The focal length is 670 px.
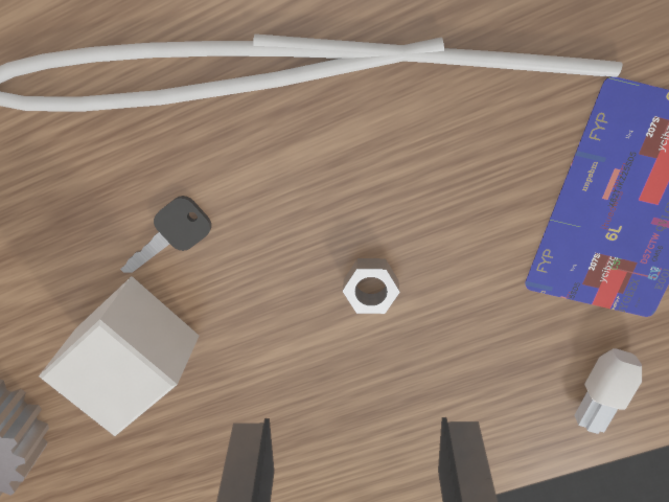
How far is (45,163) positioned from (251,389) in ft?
0.41

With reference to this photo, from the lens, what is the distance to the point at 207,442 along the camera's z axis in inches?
12.18

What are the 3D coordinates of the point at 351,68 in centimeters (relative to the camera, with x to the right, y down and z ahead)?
(0.6, -6.3, 23.2)

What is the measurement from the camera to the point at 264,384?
29.4 centimetres

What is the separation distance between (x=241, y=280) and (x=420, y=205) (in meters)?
0.08

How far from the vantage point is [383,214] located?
259mm

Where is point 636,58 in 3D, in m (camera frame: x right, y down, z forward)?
(0.103, -0.066, 0.230)

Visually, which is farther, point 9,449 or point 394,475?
point 394,475

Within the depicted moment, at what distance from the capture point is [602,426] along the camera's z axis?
278 mm

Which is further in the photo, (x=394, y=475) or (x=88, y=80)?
(x=394, y=475)

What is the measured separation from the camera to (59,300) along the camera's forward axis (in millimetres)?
282

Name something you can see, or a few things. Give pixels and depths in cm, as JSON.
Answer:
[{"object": "block", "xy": [122, 358], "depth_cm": 24.7}, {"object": "nut", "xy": [375, 299], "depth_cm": 26.8}, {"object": "plug", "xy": [608, 389], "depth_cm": 26.9}, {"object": "card", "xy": [635, 196], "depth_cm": 24.9}, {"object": "key", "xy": [172, 230], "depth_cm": 26.3}]

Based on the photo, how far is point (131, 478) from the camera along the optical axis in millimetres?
321

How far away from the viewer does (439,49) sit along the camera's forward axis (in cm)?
22.8

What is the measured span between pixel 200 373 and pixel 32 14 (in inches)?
6.12

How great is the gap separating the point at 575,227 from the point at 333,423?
13.4 cm

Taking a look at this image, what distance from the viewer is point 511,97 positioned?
9.36 inches

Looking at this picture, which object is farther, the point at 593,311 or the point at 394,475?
the point at 394,475
